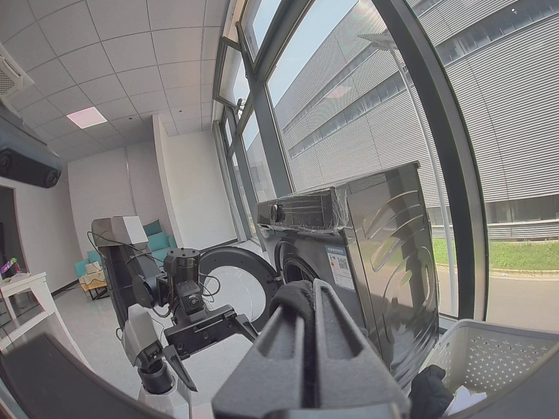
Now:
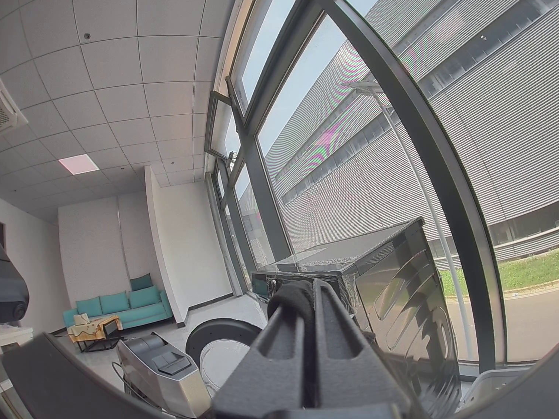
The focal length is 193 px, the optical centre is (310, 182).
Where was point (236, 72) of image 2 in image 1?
[246, 17]
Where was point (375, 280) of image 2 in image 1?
[366, 202]
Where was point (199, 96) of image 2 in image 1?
[208, 42]
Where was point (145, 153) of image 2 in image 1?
[153, 101]
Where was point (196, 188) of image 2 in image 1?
[204, 137]
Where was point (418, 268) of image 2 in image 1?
[408, 205]
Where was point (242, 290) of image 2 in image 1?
[246, 237]
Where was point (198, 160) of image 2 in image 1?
[206, 108]
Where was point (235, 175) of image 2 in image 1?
[243, 123]
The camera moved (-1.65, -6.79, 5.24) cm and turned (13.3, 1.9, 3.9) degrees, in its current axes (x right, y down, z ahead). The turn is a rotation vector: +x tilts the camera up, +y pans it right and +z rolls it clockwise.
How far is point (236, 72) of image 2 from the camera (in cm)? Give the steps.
In image 1: (246, 17)
Lens distortion: too large to triangulate
Depth ≈ 206.4 cm
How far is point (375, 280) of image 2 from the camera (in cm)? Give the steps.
In image 1: (366, 202)
Lens distortion: too large to triangulate
Depth ≈ 36.9 cm
